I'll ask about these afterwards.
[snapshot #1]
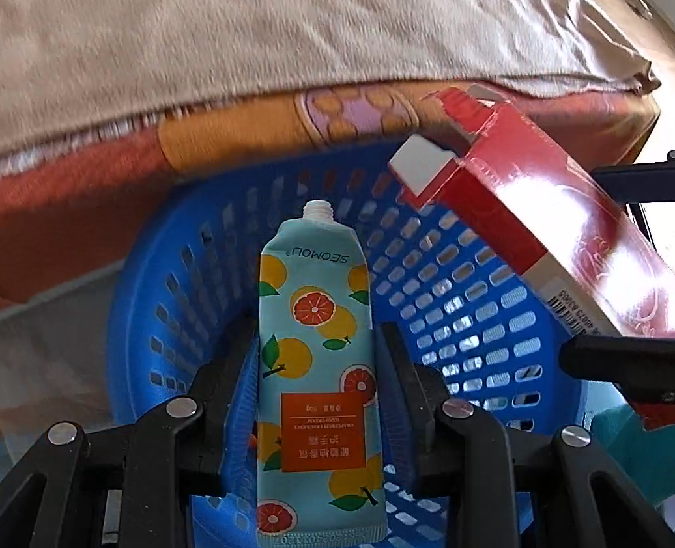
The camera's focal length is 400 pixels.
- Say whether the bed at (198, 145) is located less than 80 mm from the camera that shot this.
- no
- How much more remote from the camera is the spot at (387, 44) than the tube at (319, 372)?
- 60 mm
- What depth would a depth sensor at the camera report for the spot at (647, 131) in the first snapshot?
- 314 mm
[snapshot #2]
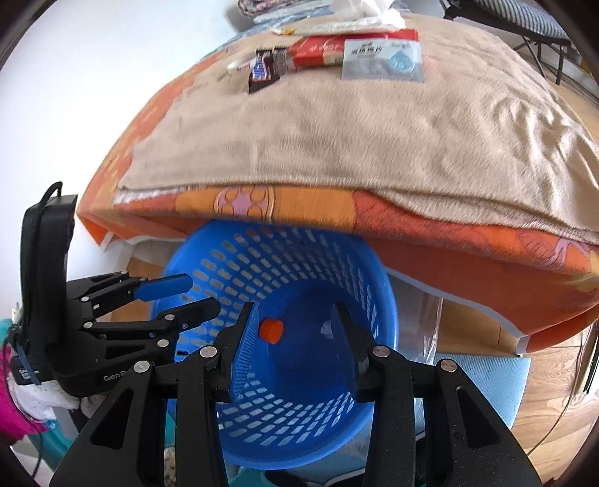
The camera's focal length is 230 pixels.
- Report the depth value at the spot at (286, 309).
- 411 mm
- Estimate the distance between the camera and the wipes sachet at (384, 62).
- 147 mm
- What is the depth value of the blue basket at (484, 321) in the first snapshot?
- 284 mm
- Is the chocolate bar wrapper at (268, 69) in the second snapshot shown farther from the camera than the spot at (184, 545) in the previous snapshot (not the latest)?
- yes
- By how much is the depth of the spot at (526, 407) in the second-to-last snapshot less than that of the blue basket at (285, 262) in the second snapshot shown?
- 104 mm
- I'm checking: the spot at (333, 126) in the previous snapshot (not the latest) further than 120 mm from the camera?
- yes
